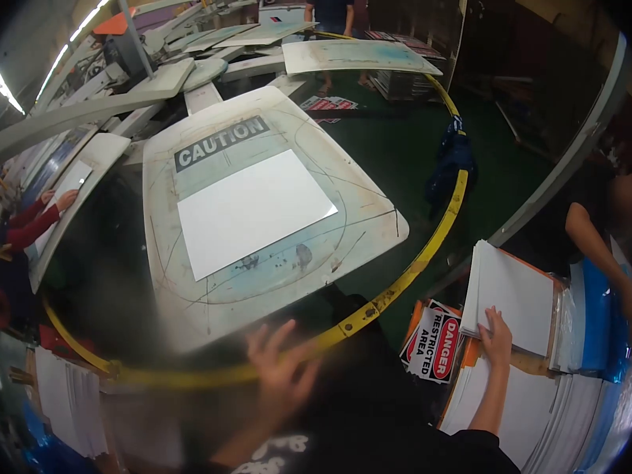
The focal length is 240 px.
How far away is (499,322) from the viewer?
400 millimetres

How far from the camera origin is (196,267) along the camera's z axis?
1.602 feet

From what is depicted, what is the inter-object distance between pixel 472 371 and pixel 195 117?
122.0 cm

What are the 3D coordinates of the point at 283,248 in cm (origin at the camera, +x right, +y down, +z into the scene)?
(-6.8, 2.4, 51.3)

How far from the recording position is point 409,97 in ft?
6.459

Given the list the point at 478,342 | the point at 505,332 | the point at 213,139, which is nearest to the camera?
the point at 505,332

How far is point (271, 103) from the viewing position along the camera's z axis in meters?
0.792

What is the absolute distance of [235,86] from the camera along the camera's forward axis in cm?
155.4

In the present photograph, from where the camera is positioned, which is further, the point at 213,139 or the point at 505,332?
the point at 213,139

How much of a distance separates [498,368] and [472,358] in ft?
0.338

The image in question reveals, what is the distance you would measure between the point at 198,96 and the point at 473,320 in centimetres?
136.2

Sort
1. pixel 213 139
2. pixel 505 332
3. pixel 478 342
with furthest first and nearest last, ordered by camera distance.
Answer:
1. pixel 213 139
2. pixel 478 342
3. pixel 505 332

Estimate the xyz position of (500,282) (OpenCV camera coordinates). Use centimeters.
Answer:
(50.2, 12.0, 51.0)

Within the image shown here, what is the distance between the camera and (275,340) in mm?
290

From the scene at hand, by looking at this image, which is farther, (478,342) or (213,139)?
(213,139)

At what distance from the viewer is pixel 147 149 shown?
2.448ft

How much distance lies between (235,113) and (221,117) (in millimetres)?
56

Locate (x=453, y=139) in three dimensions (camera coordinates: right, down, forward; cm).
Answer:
(65.1, -46.2, 94.7)

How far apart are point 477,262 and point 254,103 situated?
0.921m

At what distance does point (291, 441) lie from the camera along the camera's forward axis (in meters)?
0.227

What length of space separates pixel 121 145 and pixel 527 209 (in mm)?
1490

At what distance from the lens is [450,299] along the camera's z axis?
152.3cm
